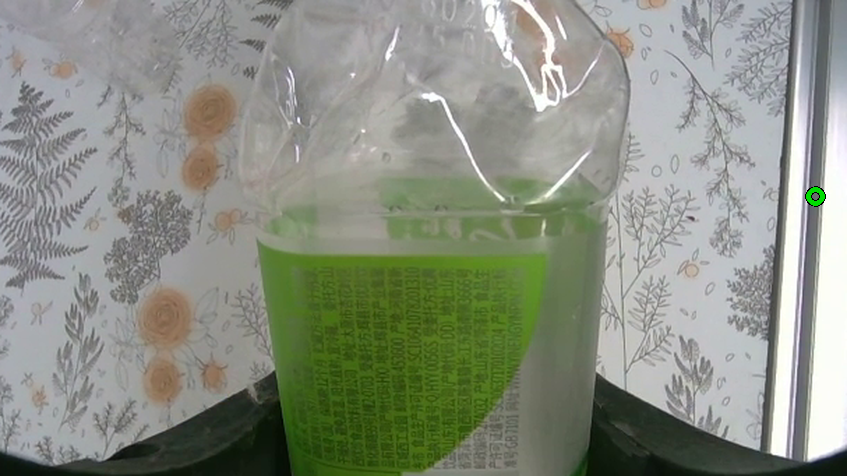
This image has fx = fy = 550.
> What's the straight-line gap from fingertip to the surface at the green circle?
0.279m
